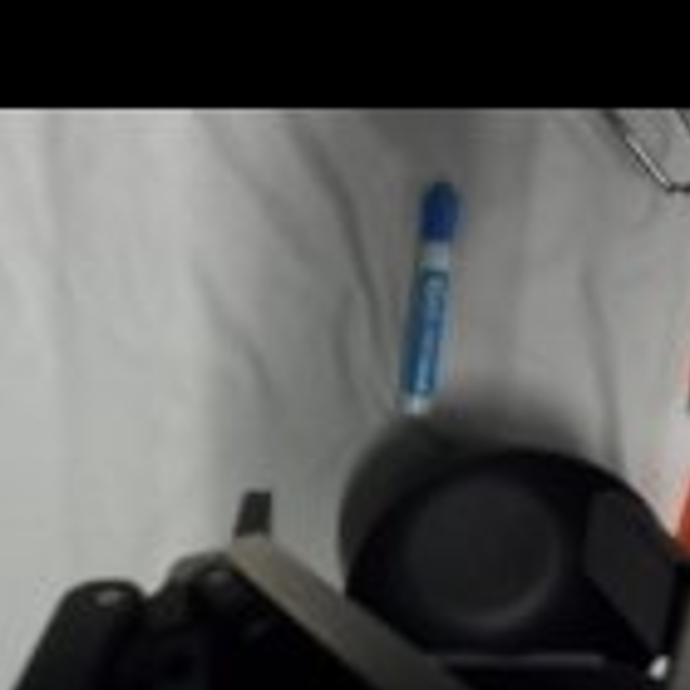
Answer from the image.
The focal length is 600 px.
How far is the bowl near (485, 559) from where the picture was taken? Give it in millimeters. Use a full sentence.
Answer: In camera coordinates, the bowl near (485, 559) has a depth of 358 millimeters.
I'd like the distance from the camera to the surface at (22, 209). Give it in millimeters. Use a full sentence.
Answer: Relative to the camera, the surface at (22, 209) sits at a depth of 330 millimeters.
Q: distance between the surface at (327, 377) and the bowl near (485, 559)? Give it in millimeters. Use a full sentence.
Answer: The actual distance between the surface at (327, 377) and the bowl near (485, 559) is close to 150 millimeters.
What distance separates the surface at (667, 524) from the camera? Give it in millimeters. Use a full sentence.
Answer: The surface at (667, 524) has a depth from the camera of 366 millimeters.
What is the depth value of the surface at (27, 539)? Give it in millimeters. Use a full sentence.
Answer: From the viewpoint of this photo, the surface at (27, 539) is 351 millimeters away.
